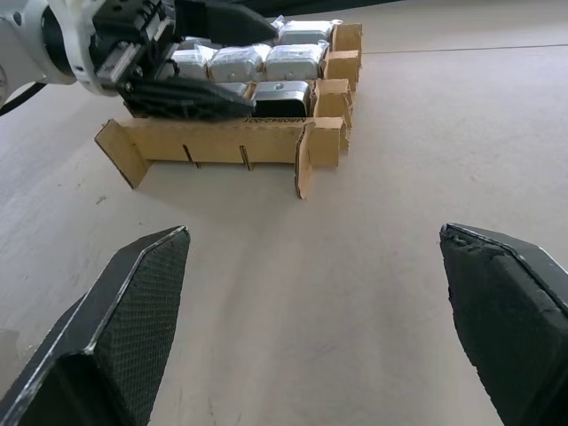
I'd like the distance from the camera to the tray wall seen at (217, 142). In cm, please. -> I'd say 25.6 cm.
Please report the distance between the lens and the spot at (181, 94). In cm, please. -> Somewhere near 21.8 cm.
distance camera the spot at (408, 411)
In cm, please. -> 14.3 cm.
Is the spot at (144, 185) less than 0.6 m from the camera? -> Yep
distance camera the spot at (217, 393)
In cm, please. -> 16.5 cm, roughly.
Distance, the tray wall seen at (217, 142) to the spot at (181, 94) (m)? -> The distance is about 0.047 m.
